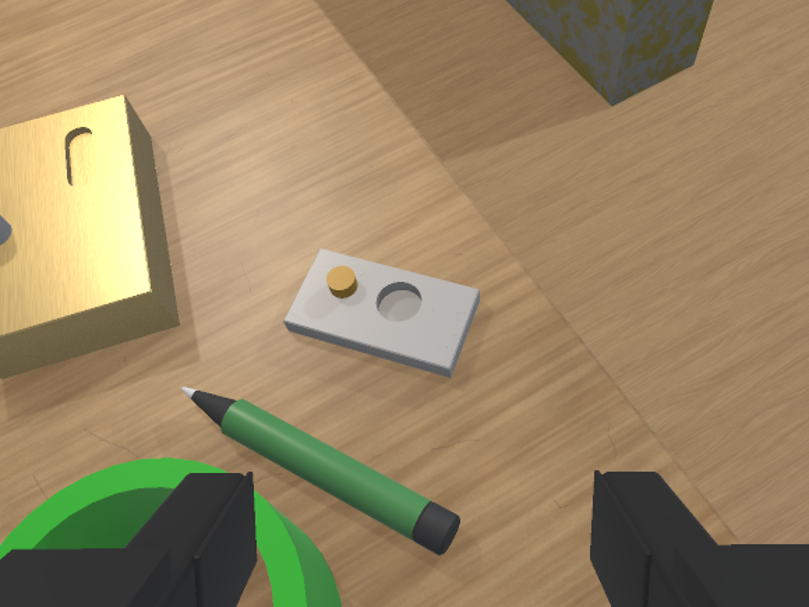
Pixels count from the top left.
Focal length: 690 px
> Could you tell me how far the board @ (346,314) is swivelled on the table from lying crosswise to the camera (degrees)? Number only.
21
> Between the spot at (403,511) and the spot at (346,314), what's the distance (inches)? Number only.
3.1
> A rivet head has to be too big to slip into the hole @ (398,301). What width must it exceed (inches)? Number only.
0.7
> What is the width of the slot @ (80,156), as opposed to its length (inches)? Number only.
0.5
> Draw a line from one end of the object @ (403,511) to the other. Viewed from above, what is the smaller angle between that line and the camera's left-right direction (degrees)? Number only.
31
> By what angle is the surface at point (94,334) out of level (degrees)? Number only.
90
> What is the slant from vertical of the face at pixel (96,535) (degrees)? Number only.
0
